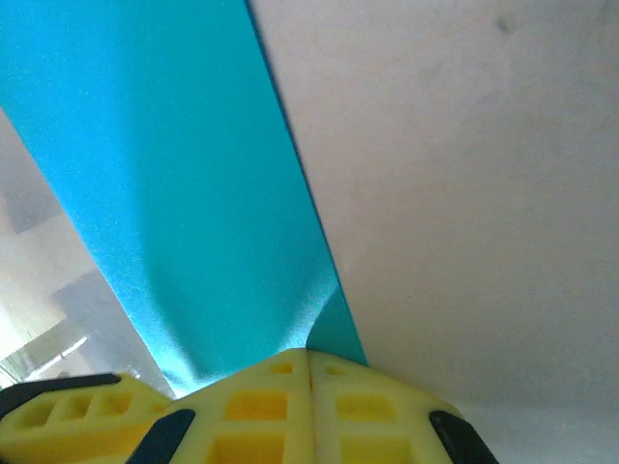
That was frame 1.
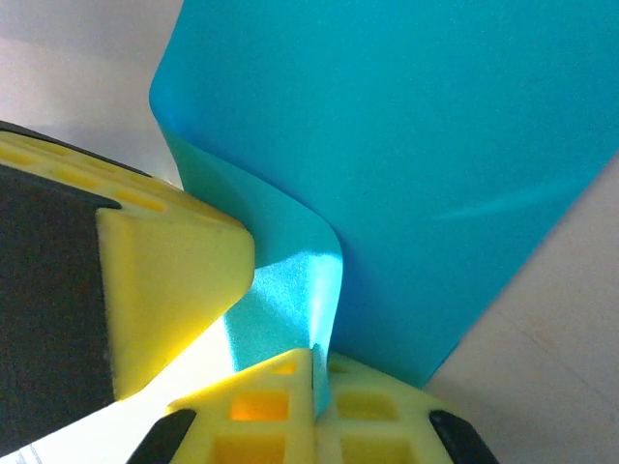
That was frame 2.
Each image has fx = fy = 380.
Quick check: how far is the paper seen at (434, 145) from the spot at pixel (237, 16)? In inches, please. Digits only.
2.2

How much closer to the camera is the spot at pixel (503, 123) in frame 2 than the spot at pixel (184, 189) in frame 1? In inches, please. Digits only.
1.0

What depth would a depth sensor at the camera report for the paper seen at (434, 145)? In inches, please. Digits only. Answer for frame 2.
2.7

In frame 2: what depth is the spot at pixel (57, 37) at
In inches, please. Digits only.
5.3

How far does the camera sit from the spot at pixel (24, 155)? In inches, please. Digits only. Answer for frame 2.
2.8

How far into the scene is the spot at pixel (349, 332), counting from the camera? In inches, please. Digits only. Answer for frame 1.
3.1

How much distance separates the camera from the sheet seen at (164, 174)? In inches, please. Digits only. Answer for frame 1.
3.5

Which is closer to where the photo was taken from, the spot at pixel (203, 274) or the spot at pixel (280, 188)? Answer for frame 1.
spot at pixel (280, 188)

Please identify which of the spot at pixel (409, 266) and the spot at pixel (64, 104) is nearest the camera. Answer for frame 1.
spot at pixel (409, 266)

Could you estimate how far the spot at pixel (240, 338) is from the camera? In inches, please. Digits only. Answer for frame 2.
4.2

